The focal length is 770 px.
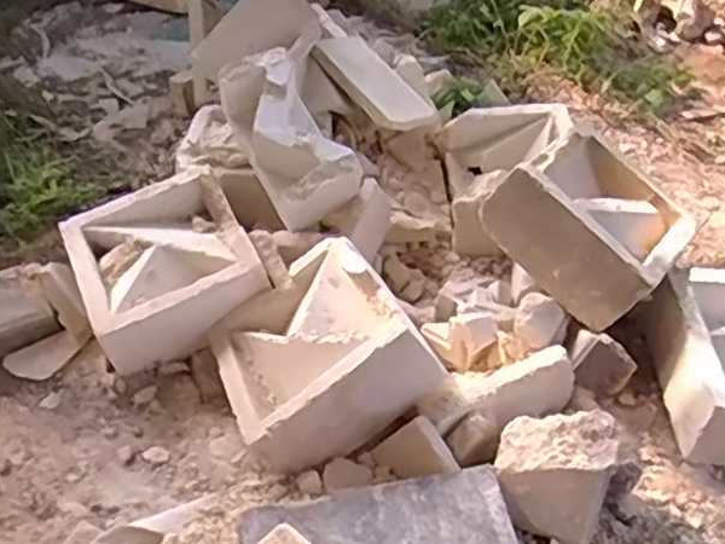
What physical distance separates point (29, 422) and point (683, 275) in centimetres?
75.6

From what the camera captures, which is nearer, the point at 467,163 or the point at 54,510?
the point at 54,510

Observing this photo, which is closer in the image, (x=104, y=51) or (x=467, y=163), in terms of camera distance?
(x=467, y=163)

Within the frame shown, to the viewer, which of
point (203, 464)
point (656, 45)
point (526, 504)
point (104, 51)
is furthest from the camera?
point (656, 45)

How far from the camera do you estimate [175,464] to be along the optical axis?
813 mm

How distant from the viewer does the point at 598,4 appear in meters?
1.962

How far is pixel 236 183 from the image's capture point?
1.036 meters

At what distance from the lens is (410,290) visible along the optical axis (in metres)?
1.021

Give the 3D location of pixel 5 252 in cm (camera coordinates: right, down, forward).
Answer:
(-48.6, -2.7, 104.9)

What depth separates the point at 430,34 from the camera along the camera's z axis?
144.1cm

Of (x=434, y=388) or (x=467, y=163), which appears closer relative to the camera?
(x=434, y=388)

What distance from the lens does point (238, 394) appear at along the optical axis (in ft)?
2.641

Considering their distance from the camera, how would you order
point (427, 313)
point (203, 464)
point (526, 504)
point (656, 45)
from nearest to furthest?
point (526, 504) < point (203, 464) < point (427, 313) < point (656, 45)

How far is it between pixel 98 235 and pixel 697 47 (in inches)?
63.68

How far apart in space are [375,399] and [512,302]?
0.284m

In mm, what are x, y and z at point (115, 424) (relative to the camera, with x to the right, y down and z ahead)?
(-275, 170, 859)

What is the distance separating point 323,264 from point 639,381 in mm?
400

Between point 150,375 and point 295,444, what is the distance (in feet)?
0.773

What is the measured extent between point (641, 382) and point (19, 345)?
736 mm

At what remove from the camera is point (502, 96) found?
50.14 inches

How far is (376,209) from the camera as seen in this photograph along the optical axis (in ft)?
3.274

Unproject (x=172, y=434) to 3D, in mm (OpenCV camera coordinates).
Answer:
(-210, 180, 852)

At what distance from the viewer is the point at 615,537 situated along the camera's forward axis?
76.1cm
